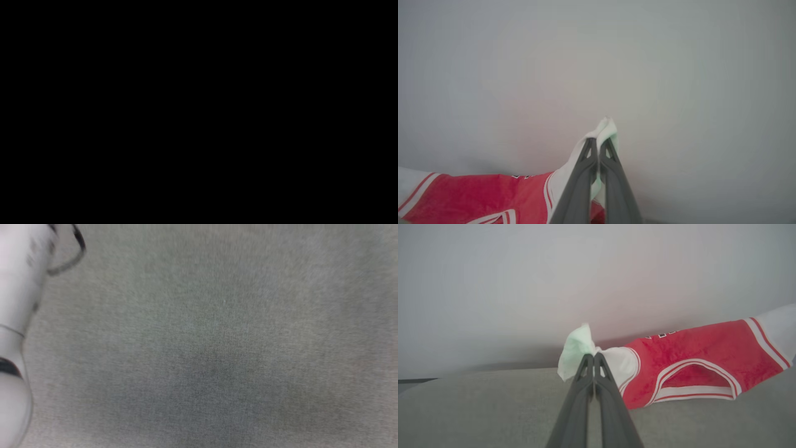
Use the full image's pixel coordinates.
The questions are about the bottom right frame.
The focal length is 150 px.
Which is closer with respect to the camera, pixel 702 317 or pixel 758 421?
pixel 758 421

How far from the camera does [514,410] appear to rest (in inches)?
8.56

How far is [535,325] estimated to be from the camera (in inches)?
13.00

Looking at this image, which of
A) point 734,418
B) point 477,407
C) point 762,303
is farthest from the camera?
point 762,303

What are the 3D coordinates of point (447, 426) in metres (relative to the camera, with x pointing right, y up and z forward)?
(-0.200, -0.129, 0.192)

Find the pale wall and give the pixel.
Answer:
[522,286]

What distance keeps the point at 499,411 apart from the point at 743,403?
44.6cm

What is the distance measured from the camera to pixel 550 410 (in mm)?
226

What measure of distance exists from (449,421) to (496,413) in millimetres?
61

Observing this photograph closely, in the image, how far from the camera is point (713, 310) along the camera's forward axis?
0.368m

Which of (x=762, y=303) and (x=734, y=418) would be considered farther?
(x=762, y=303)

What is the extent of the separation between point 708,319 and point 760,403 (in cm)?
21.1

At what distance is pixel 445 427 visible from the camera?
190 millimetres

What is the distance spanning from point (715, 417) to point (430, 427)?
17.45 inches

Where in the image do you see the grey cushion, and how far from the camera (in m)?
(476, 410), 0.210 m

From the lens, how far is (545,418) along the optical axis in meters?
0.217

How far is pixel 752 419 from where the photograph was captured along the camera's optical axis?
0.890ft

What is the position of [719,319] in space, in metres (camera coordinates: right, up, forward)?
(0.321, 0.030, 0.388)

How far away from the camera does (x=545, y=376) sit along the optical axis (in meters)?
0.275

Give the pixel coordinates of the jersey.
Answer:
(709, 357)
